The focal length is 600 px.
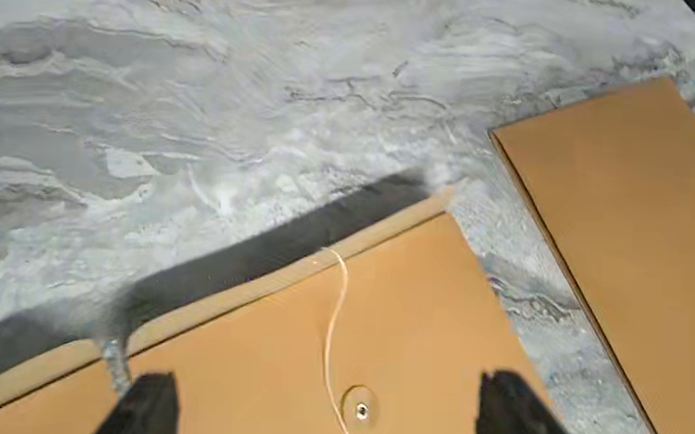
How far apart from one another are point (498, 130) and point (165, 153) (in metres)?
0.277

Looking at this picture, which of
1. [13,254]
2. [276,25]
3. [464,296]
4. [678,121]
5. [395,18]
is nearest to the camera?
[13,254]

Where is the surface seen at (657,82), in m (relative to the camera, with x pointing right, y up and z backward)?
(0.319, 0.132, -0.609)

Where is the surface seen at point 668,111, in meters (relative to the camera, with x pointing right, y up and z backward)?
(0.319, 0.102, -0.595)

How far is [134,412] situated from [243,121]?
0.366 meters

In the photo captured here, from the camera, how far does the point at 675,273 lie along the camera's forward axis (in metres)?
0.516

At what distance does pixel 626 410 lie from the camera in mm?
458

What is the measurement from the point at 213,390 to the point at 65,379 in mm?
80

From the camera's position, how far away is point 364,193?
45.3 centimetres

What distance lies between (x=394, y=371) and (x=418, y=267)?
0.067 m

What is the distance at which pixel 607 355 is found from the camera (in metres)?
0.469

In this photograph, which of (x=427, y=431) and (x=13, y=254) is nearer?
(x=13, y=254)

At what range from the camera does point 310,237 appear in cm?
42.8

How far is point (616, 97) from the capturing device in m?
0.579

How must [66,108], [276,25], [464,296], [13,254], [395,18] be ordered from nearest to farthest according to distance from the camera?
[13,254] → [66,108] → [464,296] → [276,25] → [395,18]

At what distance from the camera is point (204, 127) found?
42.9 centimetres

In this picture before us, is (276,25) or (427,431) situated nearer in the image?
(427,431)

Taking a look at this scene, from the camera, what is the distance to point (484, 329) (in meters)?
0.440

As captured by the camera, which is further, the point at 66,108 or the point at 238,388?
the point at 66,108

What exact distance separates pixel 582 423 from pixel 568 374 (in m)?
0.028

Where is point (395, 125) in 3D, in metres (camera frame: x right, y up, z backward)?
(0.038, 0.072, -0.485)

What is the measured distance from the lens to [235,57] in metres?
0.459

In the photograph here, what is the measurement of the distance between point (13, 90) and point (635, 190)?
0.503 meters
